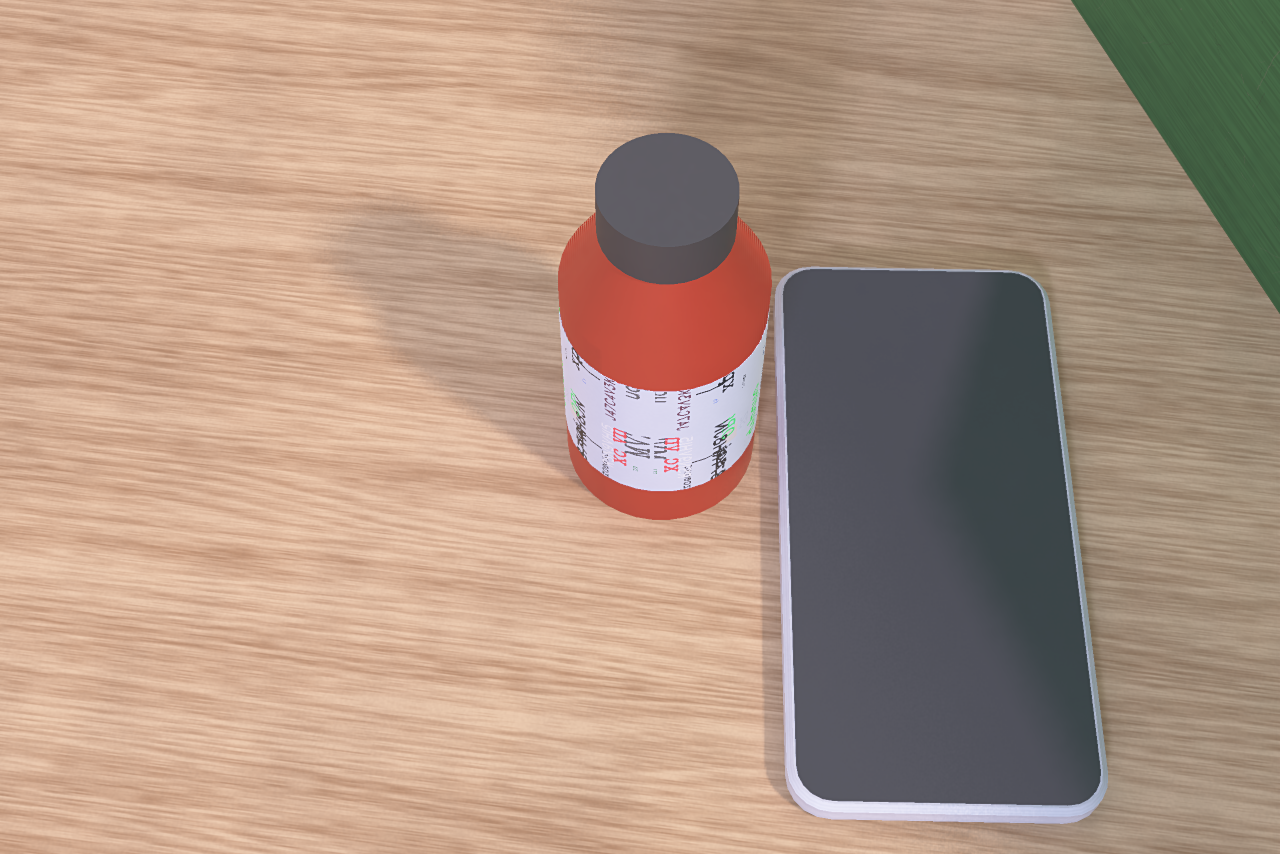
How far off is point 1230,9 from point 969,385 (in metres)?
0.12

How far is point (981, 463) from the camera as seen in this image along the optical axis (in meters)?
0.43

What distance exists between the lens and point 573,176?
0.49 meters

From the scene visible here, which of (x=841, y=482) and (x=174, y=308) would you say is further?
(x=174, y=308)

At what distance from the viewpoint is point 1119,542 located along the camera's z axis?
1.417 feet

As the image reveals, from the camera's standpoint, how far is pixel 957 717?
0.40 meters

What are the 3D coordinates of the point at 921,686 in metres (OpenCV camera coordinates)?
(0.065, 0.060, 0.403)

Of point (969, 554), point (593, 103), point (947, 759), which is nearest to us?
point (947, 759)

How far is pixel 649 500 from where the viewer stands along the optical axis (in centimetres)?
42.6

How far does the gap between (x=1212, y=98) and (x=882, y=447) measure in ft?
0.45

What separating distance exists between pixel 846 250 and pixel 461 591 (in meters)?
0.14

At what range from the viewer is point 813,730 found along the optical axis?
0.40 meters

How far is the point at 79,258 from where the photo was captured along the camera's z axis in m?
0.48

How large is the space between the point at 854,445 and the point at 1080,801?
0.10 m

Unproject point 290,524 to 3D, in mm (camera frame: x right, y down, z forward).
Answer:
(-87, 24, 434)

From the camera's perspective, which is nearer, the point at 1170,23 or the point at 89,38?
the point at 1170,23

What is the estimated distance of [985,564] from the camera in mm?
420
